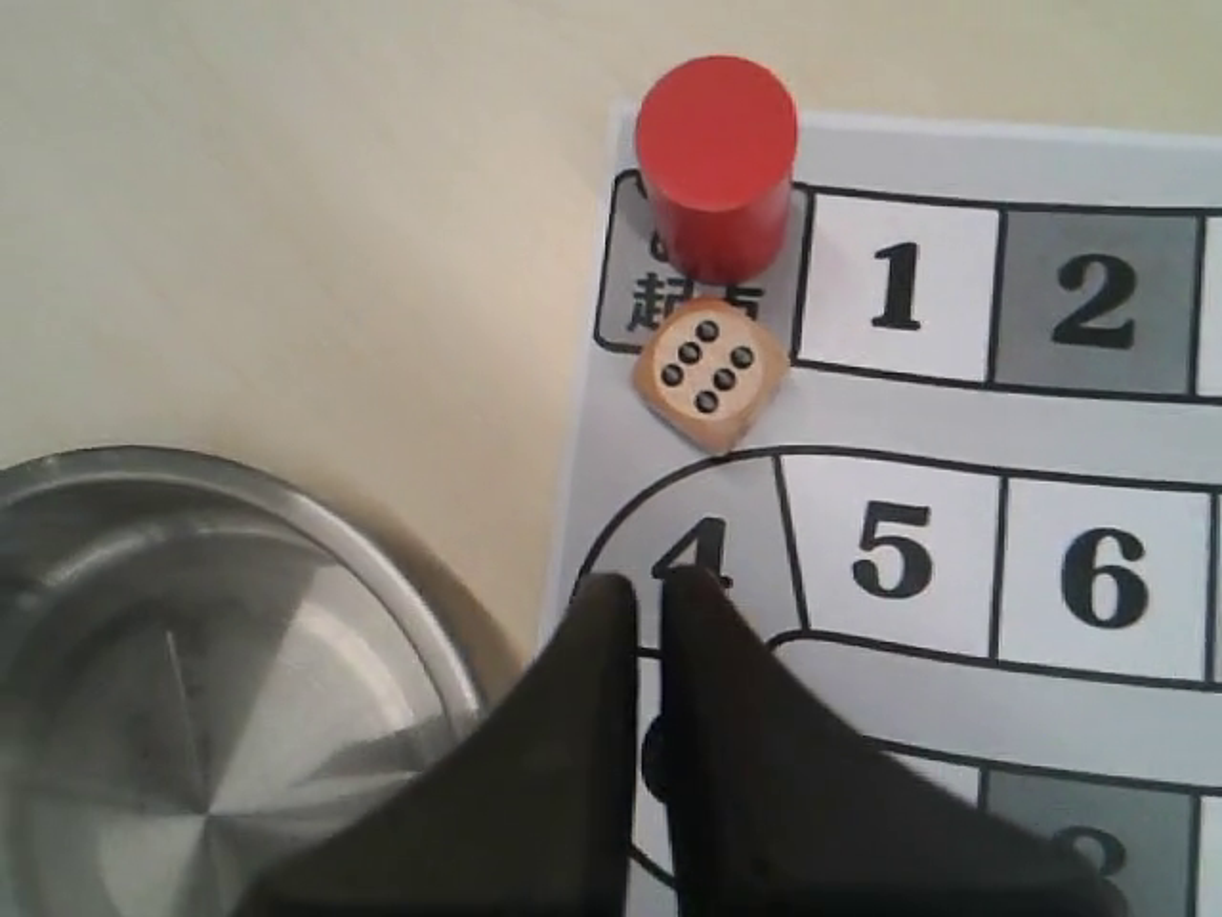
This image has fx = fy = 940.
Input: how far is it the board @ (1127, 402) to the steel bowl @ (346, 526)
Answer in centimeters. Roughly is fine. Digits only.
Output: 19
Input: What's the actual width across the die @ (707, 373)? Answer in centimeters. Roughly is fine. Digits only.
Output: 3
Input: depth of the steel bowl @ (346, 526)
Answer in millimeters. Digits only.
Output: 205
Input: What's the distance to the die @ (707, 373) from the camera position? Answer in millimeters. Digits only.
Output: 214
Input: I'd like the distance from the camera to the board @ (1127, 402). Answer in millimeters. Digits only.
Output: 230
